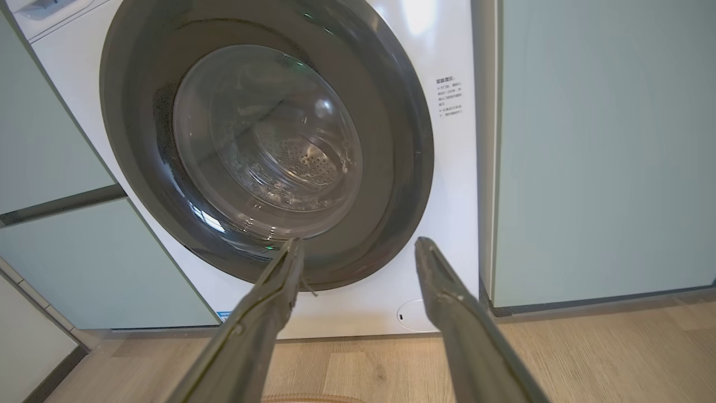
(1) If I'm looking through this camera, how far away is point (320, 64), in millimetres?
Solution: 342 mm
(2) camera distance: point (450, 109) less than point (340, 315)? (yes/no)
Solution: yes
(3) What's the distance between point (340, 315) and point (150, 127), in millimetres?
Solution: 492 mm
